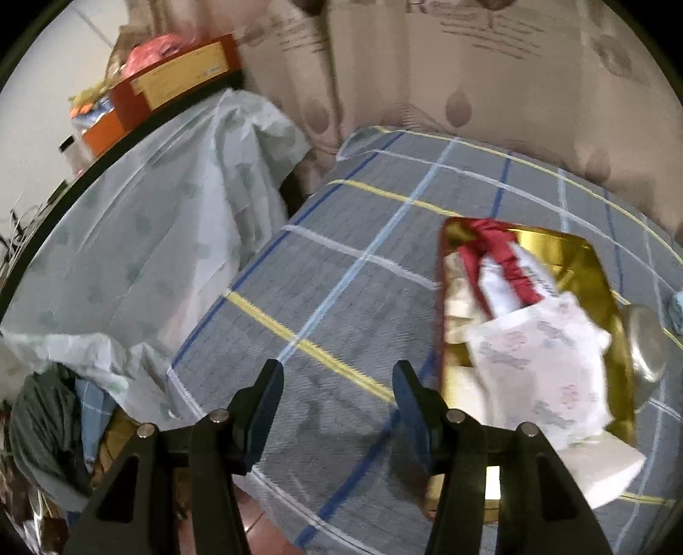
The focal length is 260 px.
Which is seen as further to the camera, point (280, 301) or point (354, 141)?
point (354, 141)

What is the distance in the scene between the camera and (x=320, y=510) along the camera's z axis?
5.33 inches

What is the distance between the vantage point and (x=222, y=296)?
0.876 ft

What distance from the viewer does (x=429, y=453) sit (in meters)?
0.065

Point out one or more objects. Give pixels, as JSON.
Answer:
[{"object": "red-rimmed gold tray", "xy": [598, 273]}]

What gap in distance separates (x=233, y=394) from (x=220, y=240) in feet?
1.658

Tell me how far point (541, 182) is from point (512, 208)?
117 millimetres

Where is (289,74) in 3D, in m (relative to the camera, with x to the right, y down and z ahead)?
(-0.089, -0.415, 0.357)

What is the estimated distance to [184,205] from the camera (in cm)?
53.9

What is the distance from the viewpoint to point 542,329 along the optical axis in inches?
5.05

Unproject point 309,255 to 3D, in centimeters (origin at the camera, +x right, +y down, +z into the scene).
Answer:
(-2.9, -4.2, 27.7)

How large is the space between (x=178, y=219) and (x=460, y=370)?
0.653 metres

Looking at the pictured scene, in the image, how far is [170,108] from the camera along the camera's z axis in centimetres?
39.3

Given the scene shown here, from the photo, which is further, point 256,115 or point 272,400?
point 256,115

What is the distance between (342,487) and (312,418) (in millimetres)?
58

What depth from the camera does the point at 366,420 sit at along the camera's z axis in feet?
0.574

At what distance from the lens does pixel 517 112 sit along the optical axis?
0.283 metres

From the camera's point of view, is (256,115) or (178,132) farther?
(256,115)
